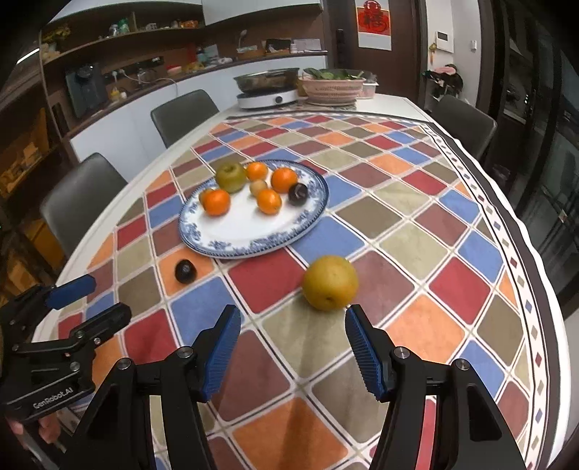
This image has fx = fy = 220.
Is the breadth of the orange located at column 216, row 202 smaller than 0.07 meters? yes
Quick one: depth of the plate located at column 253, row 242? Looks like 24.8 centimeters.
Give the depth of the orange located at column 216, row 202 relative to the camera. Looks like 27.6 centimeters.
